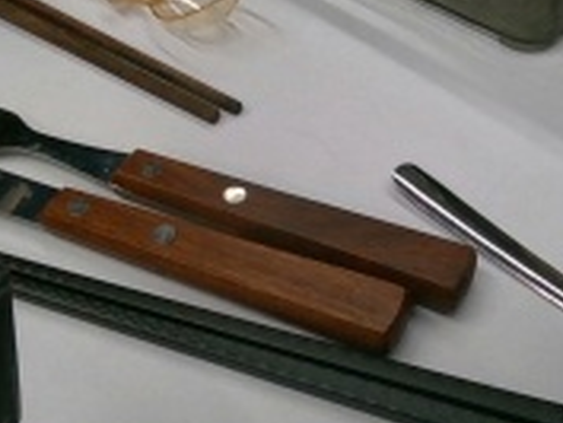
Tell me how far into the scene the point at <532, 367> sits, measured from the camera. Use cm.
around 14.8 centimetres
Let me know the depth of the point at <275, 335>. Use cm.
around 15.5 centimetres
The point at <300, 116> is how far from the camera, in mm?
around 211 millimetres
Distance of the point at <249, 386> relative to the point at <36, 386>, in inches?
around 1.9 inches
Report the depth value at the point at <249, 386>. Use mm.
around 151 millimetres
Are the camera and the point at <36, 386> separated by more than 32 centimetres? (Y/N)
N
